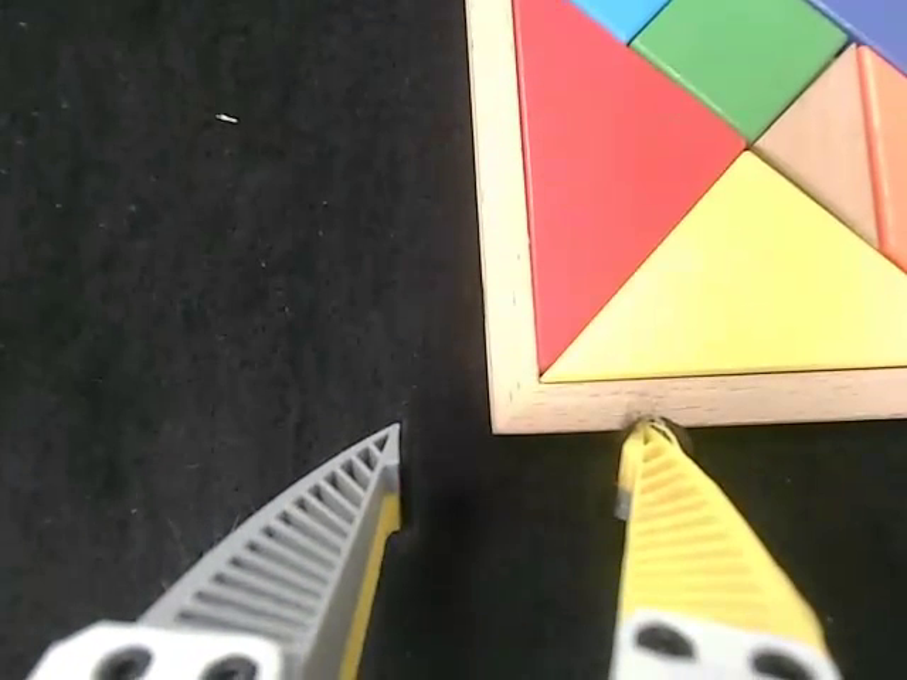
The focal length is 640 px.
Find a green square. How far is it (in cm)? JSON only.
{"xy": [744, 55], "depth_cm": 14.3}
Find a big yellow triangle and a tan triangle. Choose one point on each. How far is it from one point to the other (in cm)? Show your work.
Big yellow triangle: at (760, 284), depth ≈ 13.5 cm
Tan triangle: at (817, 145), depth ≈ 14.0 cm
Difference across the image ≈ 3.4 cm
Depth difference = 14.0 - 13.5 = 0.5 cm
Total distance = sqrt(difference across the image^2 + depth difference^2) = sqrt(3.4^2 + 0.5^2) = 3.4 cm
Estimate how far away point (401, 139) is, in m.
0.147
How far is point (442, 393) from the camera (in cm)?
13.9
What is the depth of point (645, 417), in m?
0.131
